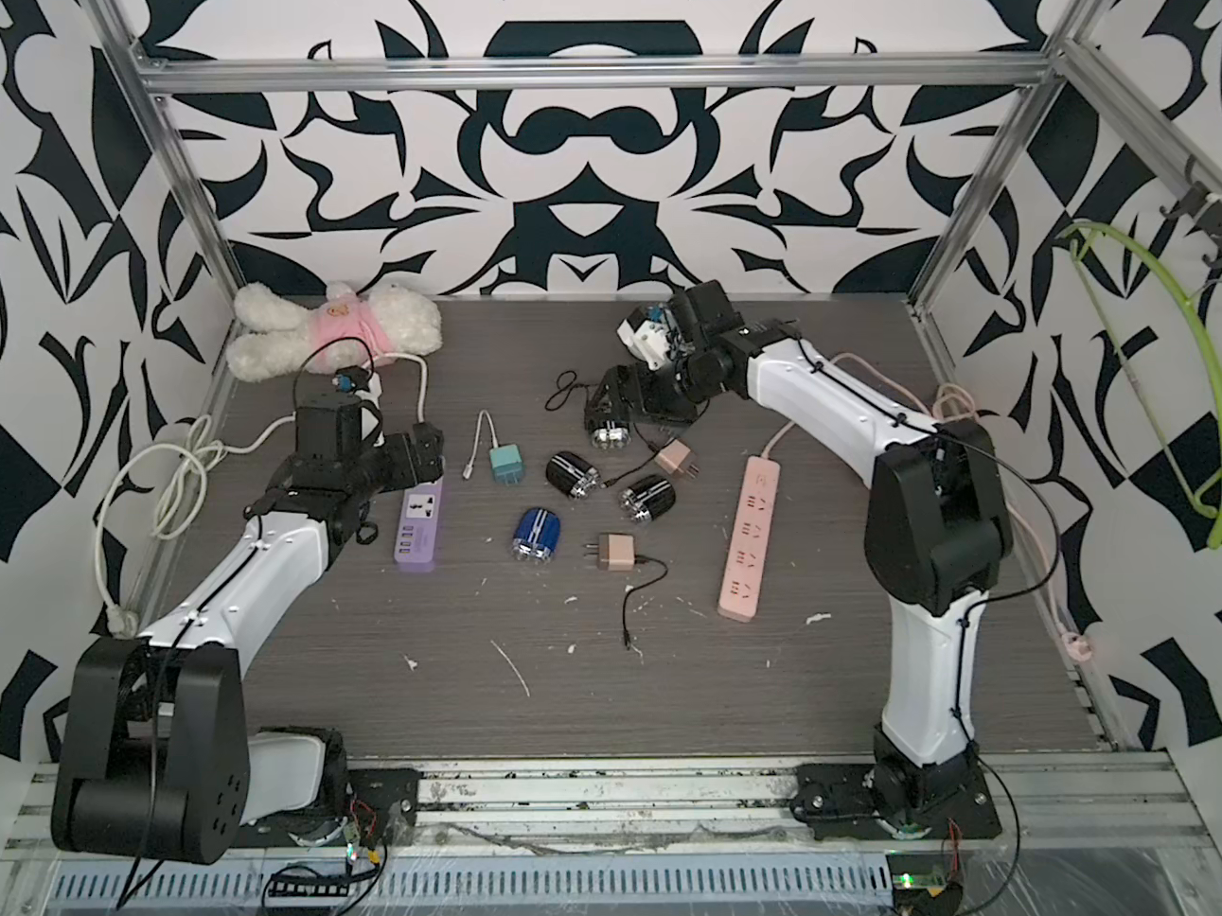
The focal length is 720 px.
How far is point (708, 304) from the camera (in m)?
0.78
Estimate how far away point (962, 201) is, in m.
1.12
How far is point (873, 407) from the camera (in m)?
0.59
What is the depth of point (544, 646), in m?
0.86
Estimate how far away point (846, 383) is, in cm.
62.5
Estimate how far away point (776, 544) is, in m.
0.93
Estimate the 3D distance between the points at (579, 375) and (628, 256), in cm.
23.4
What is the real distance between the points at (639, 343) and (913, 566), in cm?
42.4
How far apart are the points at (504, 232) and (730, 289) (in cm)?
41.1
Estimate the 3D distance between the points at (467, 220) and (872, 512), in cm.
78.4
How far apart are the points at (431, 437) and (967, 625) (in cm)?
54.1
